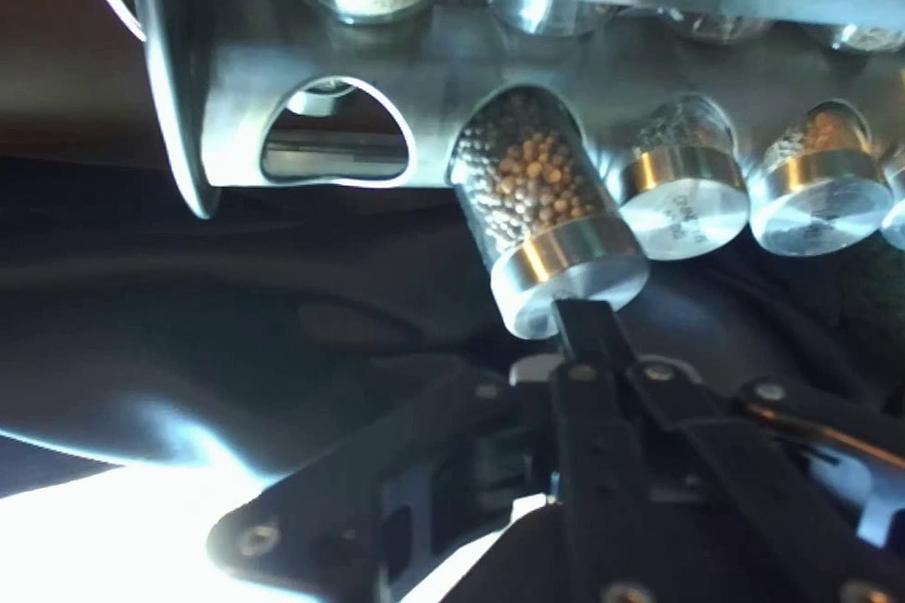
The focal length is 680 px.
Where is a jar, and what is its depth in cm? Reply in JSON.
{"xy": [558, 245], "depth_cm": 16.8}
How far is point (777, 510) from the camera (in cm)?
8.3
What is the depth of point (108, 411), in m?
0.321
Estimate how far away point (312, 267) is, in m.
0.382
